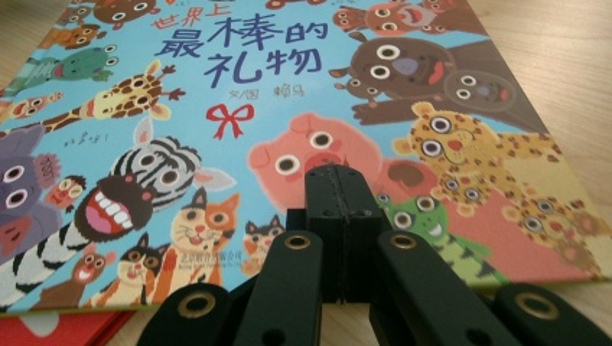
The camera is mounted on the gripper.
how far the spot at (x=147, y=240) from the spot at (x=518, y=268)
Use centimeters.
13
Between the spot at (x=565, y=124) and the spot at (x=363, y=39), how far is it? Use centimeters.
11
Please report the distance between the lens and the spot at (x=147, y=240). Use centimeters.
12
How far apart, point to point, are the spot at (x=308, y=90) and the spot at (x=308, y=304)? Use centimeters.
12
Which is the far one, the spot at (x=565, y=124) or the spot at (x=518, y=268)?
spot at (x=565, y=124)
